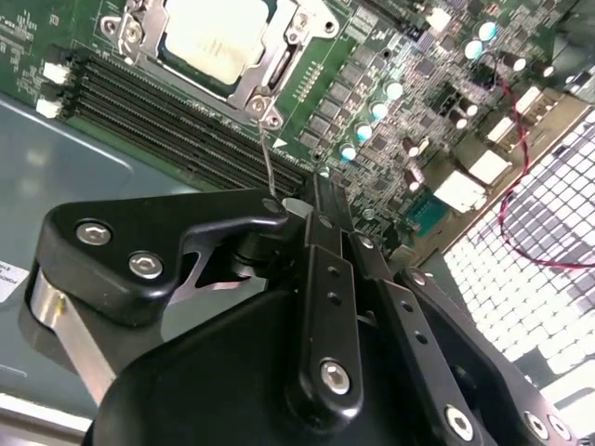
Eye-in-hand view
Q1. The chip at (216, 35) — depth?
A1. 177 mm.

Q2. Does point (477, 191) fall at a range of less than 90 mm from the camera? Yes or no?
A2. No.

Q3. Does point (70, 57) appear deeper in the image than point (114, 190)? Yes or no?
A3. No.

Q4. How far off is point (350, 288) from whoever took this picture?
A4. 89 mm.

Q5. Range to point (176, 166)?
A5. 222 mm.

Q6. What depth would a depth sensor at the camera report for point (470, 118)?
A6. 202 mm.

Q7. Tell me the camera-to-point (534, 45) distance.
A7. 183 mm.

